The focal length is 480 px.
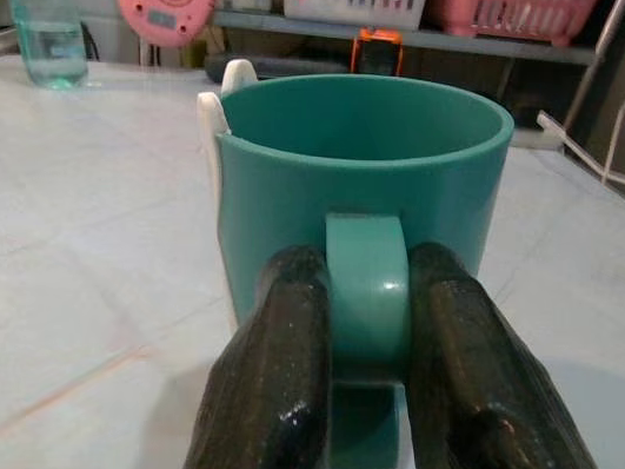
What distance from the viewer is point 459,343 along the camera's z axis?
6.3cm

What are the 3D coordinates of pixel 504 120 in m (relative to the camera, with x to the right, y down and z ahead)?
(0.049, -0.029, 0.121)

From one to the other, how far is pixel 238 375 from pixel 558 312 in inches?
9.83

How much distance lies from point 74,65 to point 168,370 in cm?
51.6

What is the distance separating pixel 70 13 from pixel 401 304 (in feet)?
2.072

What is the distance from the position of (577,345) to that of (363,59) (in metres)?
0.507

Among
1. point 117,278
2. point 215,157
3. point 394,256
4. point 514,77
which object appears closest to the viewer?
point 394,256

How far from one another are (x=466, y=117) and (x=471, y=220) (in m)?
0.051

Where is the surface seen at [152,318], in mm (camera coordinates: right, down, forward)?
(-77, 40, 230)

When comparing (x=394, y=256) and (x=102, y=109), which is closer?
(x=394, y=256)

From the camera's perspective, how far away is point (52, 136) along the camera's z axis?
1.447 ft

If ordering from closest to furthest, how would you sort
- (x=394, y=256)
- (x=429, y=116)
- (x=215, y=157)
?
(x=394, y=256) < (x=215, y=157) < (x=429, y=116)

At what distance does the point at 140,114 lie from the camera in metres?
0.522

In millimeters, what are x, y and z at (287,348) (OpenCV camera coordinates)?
(-3, 15, 62)

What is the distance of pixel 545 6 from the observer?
28.66 inches

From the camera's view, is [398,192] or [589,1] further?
[589,1]

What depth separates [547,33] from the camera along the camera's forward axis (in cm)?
75.0

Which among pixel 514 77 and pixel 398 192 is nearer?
pixel 398 192

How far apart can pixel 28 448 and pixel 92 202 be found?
0.201 m

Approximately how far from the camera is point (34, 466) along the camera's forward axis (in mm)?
159

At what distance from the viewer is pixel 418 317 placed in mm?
72

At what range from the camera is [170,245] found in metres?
0.290

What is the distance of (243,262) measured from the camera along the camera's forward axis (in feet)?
0.405
